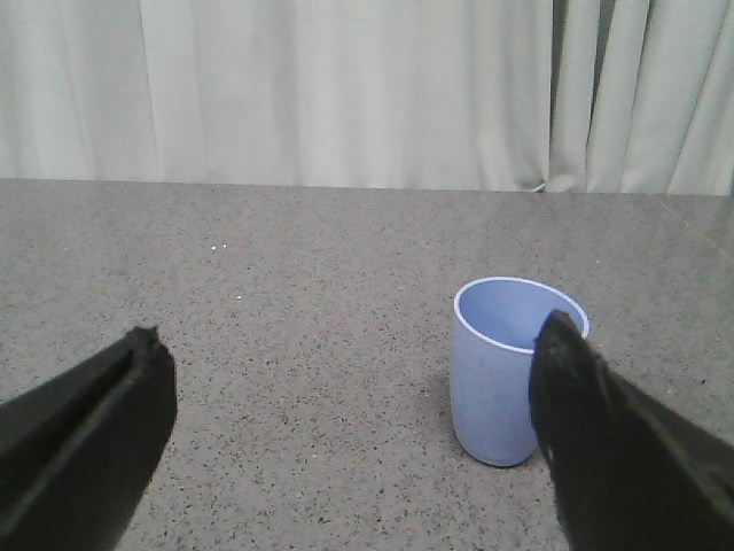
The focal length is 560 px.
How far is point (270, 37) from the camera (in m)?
0.678
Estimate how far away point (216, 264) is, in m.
0.575
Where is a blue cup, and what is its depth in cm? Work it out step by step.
Position in the image: (500, 312)
Edges: (462, 444), (536, 283)
Size in pixels = sqrt((536 - 462)**2 + (444 - 283)**2) = 177 px
True size ~ 11.6 cm
Distance from the camera = focal length * true size / size in pixels = 560 * 11.6 / 177 = 36.7 cm
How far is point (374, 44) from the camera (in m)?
0.699
